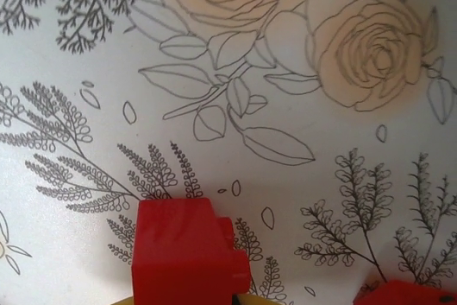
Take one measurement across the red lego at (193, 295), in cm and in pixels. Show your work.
Actual span ≈ 1.9 cm
Endpoints: (134, 295), (232, 295)
Span in pixels = 232 - 134 = 98 px
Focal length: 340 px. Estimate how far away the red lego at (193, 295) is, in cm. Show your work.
Distance = focal length * actual span / span in pixels = 340 * 1.9 / 98 = 6.6 cm
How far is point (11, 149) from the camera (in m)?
0.09
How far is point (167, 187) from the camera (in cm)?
9.2
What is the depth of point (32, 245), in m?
0.10
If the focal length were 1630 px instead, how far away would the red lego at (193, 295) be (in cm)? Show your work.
Distance = focal length * actual span / span in pixels = 1630 * 1.9 / 98 = 31.6 cm
